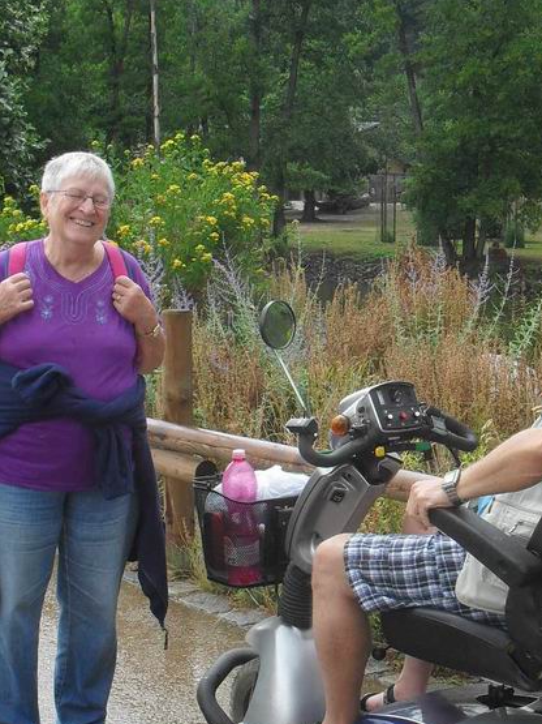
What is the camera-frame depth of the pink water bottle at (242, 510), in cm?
404.7
